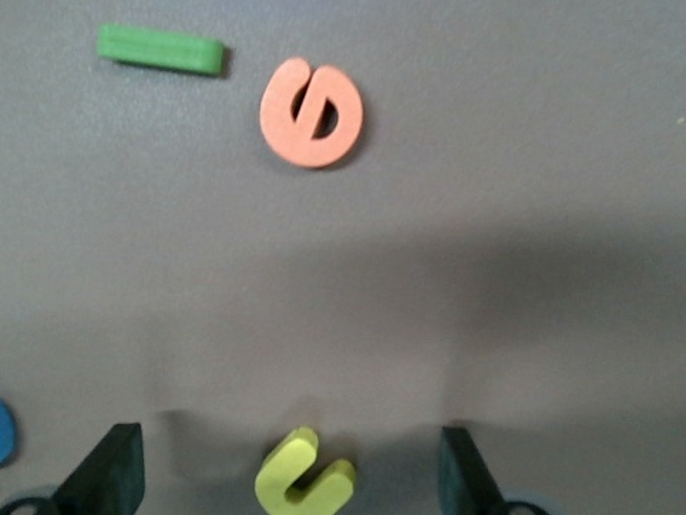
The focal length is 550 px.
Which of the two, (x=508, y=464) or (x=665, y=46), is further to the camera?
(x=508, y=464)

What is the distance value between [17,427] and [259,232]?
0.322 ft

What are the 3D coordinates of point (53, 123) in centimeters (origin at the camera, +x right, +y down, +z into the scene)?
(-8.0, -3.7, 14.9)

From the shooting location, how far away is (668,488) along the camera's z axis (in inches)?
5.89

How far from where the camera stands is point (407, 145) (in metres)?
0.142

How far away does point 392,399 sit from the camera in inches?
6.03

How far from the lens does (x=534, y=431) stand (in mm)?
151

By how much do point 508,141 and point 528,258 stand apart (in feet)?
0.100

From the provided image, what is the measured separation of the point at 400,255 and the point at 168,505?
0.103 metres

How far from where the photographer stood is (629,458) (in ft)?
0.490

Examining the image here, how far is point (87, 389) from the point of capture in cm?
16.2

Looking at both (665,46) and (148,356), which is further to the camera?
(148,356)

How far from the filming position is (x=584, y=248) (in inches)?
5.58

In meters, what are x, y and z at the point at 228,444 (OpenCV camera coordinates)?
(-0.033, 0.054, 0.160)

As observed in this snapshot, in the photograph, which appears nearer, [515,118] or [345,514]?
[515,118]

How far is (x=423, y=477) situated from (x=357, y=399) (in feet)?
0.095

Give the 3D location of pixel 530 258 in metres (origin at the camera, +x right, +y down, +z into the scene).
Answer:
(0.048, 0.000, 0.143)

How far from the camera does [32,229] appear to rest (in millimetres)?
155

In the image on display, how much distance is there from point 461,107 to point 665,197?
0.182 feet

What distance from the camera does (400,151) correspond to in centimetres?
14.2

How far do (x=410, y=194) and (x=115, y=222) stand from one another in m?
0.082
